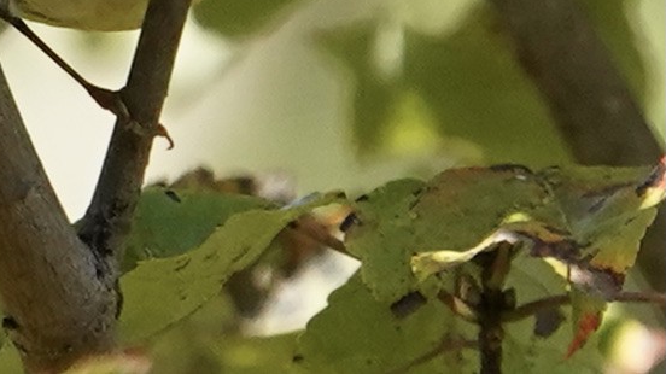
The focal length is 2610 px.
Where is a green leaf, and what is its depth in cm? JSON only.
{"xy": [468, 80], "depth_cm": 45.1}
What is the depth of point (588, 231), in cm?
31.7
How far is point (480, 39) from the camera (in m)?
0.460
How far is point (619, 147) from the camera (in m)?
0.422
